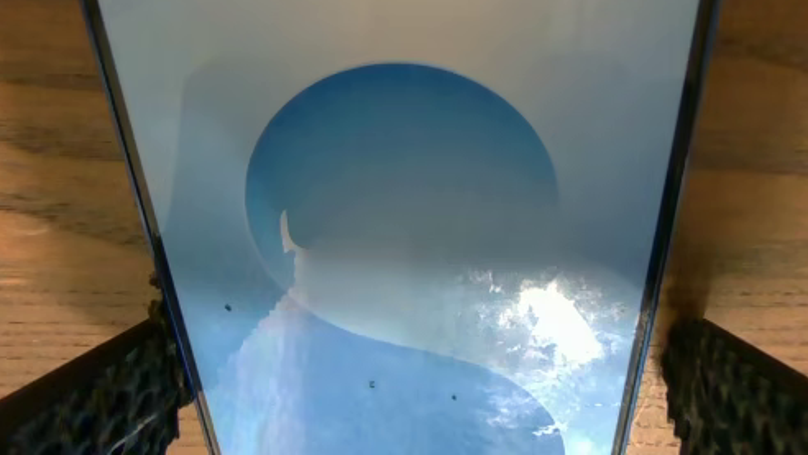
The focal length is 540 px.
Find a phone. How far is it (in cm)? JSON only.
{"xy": [399, 36], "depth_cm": 6.4}
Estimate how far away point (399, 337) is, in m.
0.084
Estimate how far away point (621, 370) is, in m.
0.087
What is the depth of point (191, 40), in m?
0.064
